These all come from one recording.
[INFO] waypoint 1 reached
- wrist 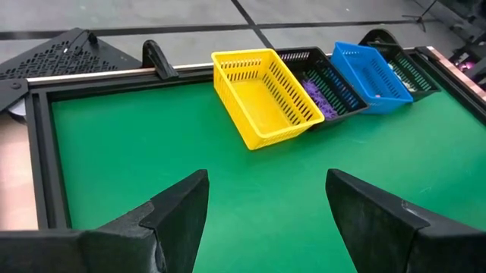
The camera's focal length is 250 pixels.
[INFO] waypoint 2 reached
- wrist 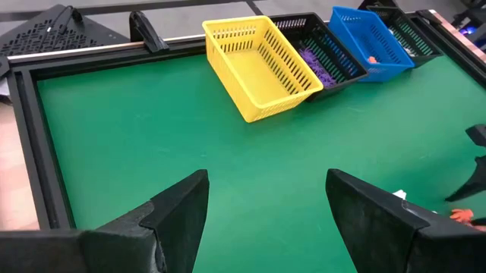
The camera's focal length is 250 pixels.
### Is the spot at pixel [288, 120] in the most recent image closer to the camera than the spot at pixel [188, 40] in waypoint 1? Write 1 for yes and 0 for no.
1

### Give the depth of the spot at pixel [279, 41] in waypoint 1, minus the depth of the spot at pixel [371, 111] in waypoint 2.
1.551 metres

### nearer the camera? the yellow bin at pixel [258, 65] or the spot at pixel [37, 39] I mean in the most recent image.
the yellow bin at pixel [258, 65]

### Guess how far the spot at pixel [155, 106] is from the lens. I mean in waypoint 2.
about 0.301 metres

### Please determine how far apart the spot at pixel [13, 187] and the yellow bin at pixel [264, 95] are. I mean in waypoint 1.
about 0.322 metres

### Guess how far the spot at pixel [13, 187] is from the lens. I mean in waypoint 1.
about 0.229 metres

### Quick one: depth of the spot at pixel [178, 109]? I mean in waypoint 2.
about 0.308 metres

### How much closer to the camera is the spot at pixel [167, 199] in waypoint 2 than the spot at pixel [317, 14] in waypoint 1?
2.453 metres

